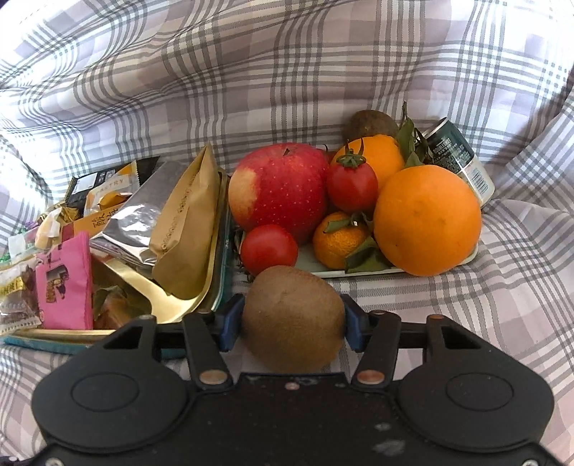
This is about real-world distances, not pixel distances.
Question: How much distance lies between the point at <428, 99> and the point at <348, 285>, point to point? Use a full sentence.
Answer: In the real scene, the point at <428, 99> and the point at <348, 285> are separated by 8.2 inches, point to point.

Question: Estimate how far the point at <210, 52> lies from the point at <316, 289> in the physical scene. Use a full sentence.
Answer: The point at <316, 289> and the point at <210, 52> sit about 7.7 inches from each other.

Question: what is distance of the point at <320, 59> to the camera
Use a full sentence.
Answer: From the lens, the point at <320, 59> is about 8.4 inches away.

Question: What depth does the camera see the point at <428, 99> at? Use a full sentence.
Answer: From the lens, the point at <428, 99> is about 8.9 inches away.

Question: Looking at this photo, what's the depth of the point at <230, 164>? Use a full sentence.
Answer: Along the camera's viewing axis, the point at <230, 164> is 11.2 inches out.

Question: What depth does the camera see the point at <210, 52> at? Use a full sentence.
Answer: The z-distance from the camera to the point at <210, 52> is 6.8 inches.

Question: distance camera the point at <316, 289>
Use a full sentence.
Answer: In camera coordinates, the point at <316, 289> has a depth of 4.5 inches.

